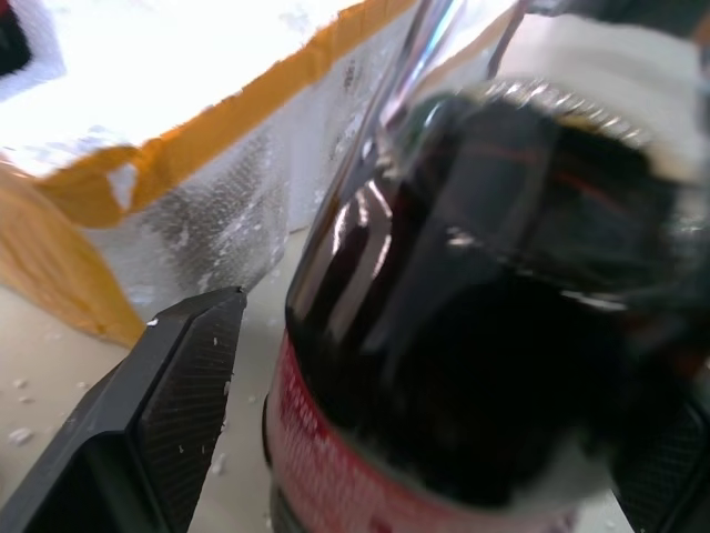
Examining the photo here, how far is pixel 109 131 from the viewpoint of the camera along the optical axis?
0.292ft

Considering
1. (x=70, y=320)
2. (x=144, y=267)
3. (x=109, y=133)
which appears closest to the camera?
(x=109, y=133)

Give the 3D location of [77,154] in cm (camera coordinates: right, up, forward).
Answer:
(-5.2, 2.1, 8.0)

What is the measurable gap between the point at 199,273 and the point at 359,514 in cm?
9.3

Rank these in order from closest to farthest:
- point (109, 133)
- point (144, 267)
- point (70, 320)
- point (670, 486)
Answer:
point (670, 486) < point (109, 133) < point (144, 267) < point (70, 320)

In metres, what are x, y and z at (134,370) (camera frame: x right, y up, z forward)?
(-0.033, -0.015, 0.065)

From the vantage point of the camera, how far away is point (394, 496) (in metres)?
0.06

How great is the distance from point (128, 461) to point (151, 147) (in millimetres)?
62

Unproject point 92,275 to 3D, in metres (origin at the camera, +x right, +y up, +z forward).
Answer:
(-0.068, -0.002, 0.112)

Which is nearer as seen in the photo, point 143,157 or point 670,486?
point 670,486

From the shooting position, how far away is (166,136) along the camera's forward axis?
94mm

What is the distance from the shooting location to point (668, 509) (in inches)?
2.46

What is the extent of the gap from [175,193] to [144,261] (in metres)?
0.02

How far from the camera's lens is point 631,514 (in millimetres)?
69

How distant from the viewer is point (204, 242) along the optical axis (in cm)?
13.1

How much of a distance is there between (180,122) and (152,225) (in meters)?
0.03

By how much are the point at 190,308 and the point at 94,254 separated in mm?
36

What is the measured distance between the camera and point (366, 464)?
2.45 inches

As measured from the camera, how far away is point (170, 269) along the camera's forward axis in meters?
0.12

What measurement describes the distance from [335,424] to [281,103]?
9.9cm

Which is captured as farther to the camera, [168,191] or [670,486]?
[168,191]

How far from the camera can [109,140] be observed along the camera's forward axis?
0.09 m

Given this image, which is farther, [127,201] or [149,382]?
[127,201]
